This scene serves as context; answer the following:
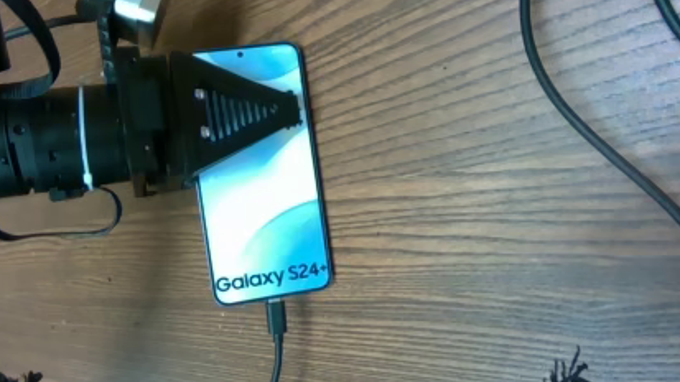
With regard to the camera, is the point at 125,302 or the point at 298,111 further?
the point at 125,302

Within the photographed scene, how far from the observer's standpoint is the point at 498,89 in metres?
0.288

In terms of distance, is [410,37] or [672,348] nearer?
[672,348]

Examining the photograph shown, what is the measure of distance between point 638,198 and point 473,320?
104 millimetres

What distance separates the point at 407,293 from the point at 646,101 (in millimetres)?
158

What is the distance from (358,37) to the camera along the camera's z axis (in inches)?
12.85

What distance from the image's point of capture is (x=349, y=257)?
0.343 meters

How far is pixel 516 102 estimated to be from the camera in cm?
28.4

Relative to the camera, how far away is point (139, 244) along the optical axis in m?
0.450

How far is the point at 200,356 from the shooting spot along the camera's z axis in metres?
0.422

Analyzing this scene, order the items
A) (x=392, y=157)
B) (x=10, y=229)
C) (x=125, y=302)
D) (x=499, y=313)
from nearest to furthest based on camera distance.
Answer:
(x=499, y=313) < (x=392, y=157) < (x=125, y=302) < (x=10, y=229)

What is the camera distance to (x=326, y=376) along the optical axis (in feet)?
1.180

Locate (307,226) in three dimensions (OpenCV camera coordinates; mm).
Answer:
(-22, 23, 343)

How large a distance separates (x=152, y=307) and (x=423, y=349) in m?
0.247

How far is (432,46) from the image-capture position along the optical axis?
30.4cm

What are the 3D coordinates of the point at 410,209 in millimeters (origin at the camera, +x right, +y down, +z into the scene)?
(41, 11, 319)

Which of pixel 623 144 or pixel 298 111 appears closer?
pixel 623 144

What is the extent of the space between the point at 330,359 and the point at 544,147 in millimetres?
191

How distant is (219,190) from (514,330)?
193mm

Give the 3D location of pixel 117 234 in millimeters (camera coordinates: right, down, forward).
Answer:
(-201, 39, 464)

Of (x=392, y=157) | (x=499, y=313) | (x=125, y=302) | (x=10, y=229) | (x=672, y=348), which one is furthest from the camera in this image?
(x=10, y=229)

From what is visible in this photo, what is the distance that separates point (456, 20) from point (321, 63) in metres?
0.087

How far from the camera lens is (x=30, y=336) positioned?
56.5 centimetres
